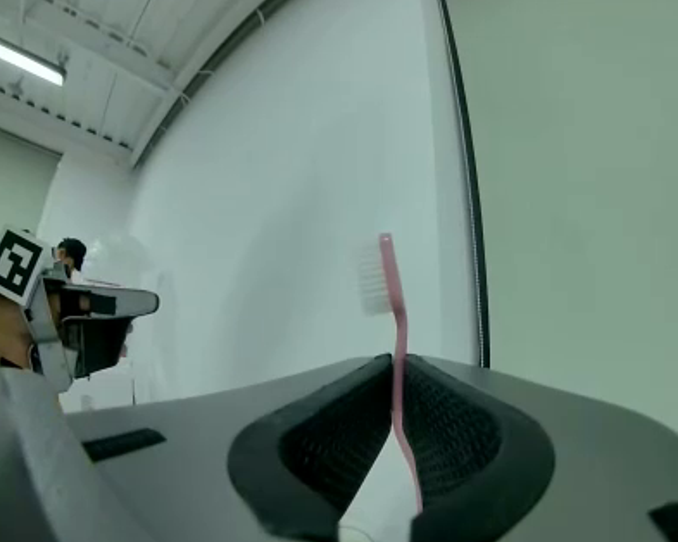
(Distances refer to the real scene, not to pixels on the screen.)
[request] How far off is the spot at (340,176) from the spot at (370,187)?
[reply] Roughly 78 millimeters
[request] Which is closer to the camera if you compare the spot at (447,273) and the spot at (378,28)?
[reply] The spot at (447,273)
[request] Report the depth value at the spot at (445,152).
[reply] Roughly 371 millimeters
[request] Verify: the spot at (516,277) has smaller depth from the camera than the spot at (340,176).
[reply] Yes
[request] Is the spot at (370,187) less than 600 millimeters from the camera?
[reply] Yes
[request] In three-dimensional space, how far apart are the spot at (416,308) and the spot at (378,28)?
[reply] Roughly 648 millimeters
[request] Looking at this photo, what's the depth of the spot at (416,308)?
[reply] Roughly 327 millimeters
[request] Tell me the distance between the spot at (445,152) and the spot at (516,277).
[reply] Roughly 240 millimeters
